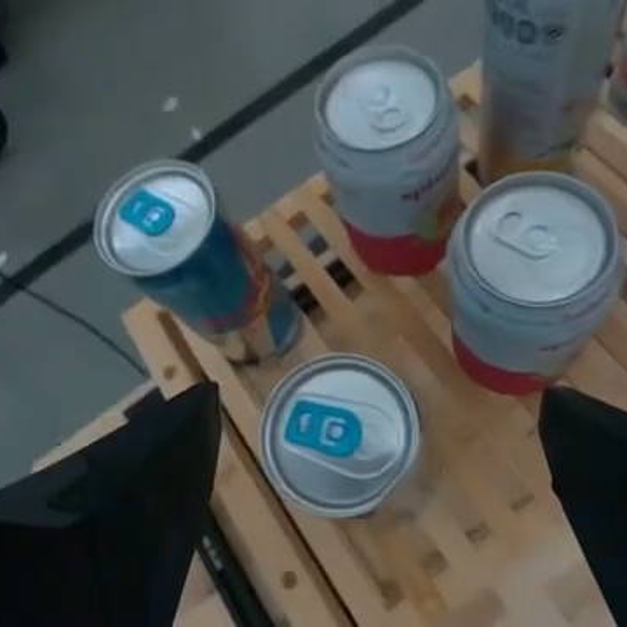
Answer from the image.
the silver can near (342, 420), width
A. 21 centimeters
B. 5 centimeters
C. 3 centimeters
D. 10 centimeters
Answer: B
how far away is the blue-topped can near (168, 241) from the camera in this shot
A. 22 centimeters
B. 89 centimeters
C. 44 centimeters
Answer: A
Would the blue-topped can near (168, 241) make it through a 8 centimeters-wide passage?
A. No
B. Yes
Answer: B
